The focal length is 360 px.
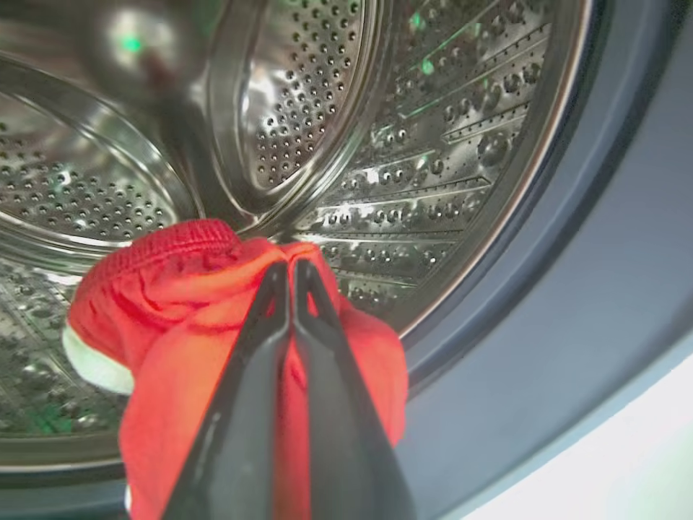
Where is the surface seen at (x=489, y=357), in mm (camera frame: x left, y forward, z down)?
(-76, 203, 52)

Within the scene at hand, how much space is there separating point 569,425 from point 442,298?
94 mm

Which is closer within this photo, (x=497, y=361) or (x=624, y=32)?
(x=624, y=32)

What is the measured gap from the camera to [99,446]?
0.176 m

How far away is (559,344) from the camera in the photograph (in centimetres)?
18.1

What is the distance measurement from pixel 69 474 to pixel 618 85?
11.65 inches

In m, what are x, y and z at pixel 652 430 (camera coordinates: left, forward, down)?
(-0.173, 0.219, 0.096)

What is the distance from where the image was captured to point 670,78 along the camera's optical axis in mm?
131

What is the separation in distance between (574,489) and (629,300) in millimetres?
151

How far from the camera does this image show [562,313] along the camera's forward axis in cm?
18.1

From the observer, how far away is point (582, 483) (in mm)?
236

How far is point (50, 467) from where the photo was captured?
0.502ft

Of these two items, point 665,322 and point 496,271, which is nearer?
point 665,322

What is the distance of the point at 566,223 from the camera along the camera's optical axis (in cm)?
18.0

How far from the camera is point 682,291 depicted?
142 mm

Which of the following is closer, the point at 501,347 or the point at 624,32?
the point at 624,32

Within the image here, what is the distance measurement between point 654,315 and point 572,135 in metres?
0.084
